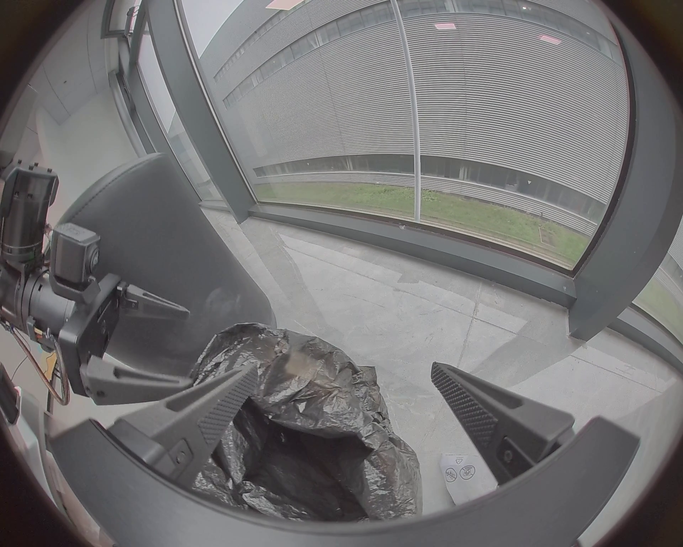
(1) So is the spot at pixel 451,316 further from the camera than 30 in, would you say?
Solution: no
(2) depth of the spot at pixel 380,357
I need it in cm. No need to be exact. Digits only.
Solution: 36
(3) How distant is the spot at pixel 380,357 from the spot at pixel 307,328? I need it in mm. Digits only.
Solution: 186
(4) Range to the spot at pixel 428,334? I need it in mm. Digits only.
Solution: 362
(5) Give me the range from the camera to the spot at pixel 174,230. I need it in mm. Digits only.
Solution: 201
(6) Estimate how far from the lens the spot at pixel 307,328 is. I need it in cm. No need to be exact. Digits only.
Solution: 44
